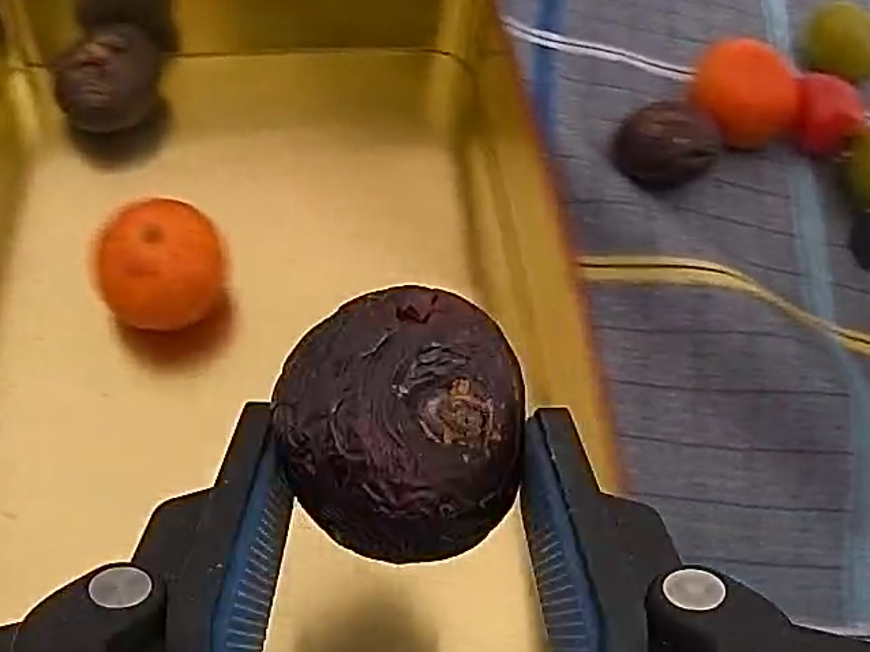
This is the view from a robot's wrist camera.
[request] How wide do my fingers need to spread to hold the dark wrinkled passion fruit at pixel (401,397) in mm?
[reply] 33 mm
